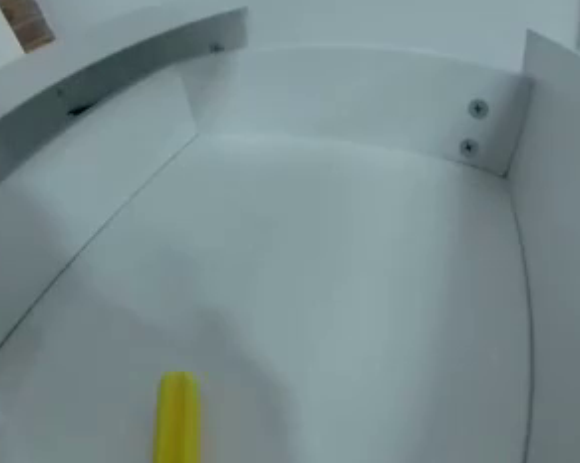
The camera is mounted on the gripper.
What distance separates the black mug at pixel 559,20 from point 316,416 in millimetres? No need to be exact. Can't see any black mug.
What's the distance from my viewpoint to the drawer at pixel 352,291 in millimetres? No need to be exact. 149 mm.
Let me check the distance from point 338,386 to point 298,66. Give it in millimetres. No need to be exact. 220 mm.
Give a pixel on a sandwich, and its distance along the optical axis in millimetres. Sandwich not visible.
